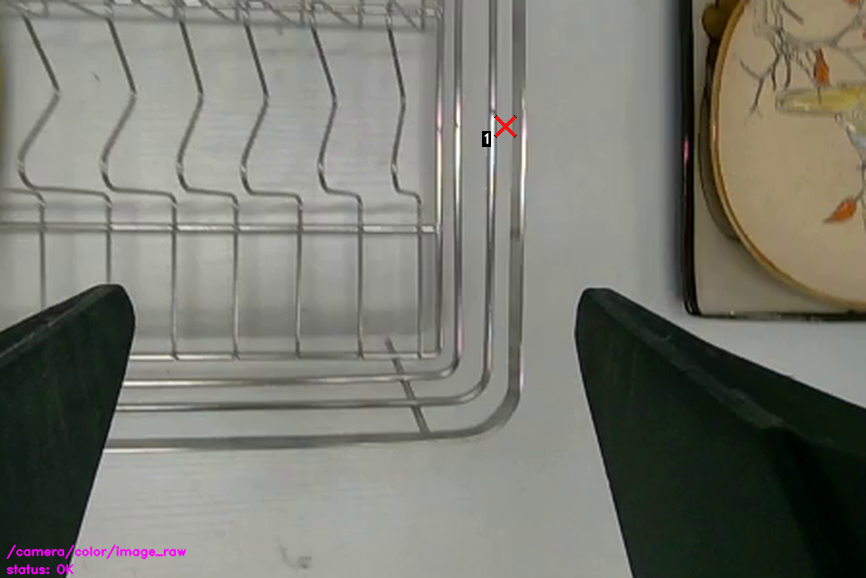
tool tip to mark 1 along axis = 21.1 centimetres
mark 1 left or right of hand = Right
